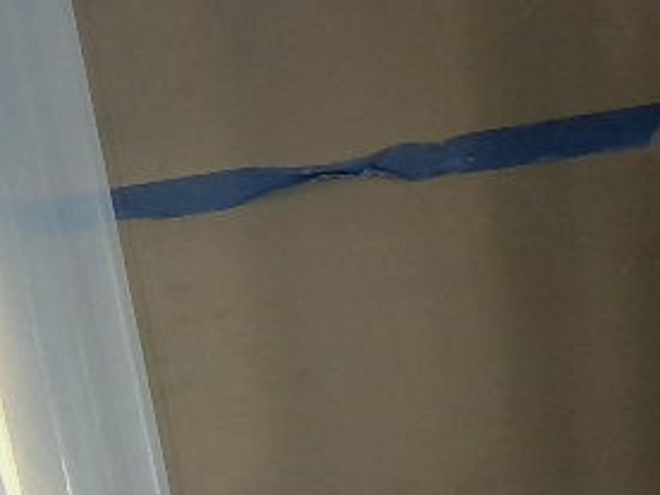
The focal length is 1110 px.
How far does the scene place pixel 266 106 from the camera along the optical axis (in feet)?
0.95

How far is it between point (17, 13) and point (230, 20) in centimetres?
5.2

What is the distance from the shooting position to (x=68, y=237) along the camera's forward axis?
298mm

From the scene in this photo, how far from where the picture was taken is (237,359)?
30.5 centimetres

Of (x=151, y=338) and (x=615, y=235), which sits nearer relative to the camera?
(x=615, y=235)

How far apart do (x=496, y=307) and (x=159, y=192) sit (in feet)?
0.31

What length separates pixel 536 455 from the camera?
296mm

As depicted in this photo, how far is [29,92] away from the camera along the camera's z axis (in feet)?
0.95

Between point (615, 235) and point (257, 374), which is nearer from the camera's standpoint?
point (615, 235)

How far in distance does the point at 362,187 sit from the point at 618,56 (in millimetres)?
72

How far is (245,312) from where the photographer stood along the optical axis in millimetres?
302

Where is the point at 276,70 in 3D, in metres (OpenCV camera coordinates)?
(-0.013, -0.044, 0.287)

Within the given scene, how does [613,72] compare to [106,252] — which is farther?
[106,252]

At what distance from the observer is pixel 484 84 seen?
0.28m

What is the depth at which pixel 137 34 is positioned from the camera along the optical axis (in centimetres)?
29.1

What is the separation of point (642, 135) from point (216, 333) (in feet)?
0.41

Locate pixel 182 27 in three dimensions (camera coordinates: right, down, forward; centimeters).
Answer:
(-3.6, -5.5, 28.9)

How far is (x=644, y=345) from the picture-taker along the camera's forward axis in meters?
0.28

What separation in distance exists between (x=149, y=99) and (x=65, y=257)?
0.05 m

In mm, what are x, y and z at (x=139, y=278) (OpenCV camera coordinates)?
(-51, 9, 304)

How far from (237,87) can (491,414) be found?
109mm
